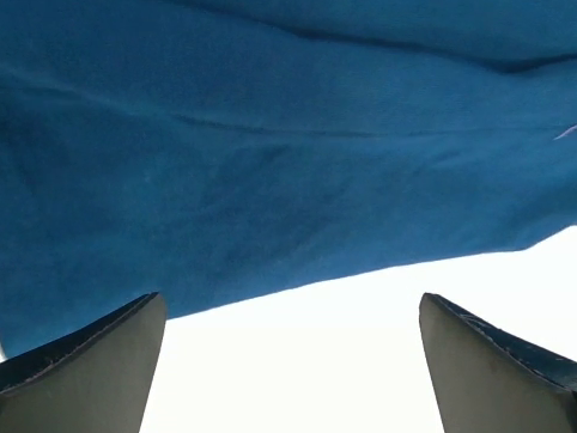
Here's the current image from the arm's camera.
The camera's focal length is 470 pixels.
| the spot at pixel (97, 315) vs the spot at pixel (481, 218) nearer | spot at pixel (97, 315) |
| far object the spot at pixel (394, 263) vs the spot at pixel (110, 420) | spot at pixel (394, 263) |
| measured depth of the spot at pixel (7, 157) (centimetres) | 16 |
| depth of the spot at pixel (509, 270) (centimetres) | 26 |
| depth of the spot at pixel (492, 408) (centimetres) | 9 |
| measured distance the spot at pixel (492, 408) to the spot at pixel (110, 420) (centimetres) | 8 |
